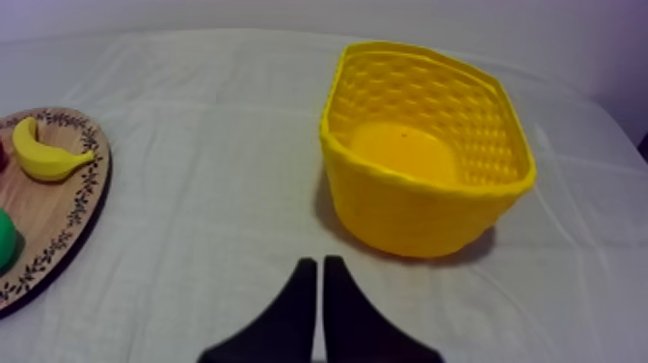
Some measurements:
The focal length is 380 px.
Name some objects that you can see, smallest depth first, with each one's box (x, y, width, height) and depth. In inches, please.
1. round wooden tray: [0, 108, 111, 210], 10.7 in
2. yellow toy banana: [13, 117, 81, 65], 11.3 in
3. yellow basket: [320, 42, 216, 215], 16.9 in

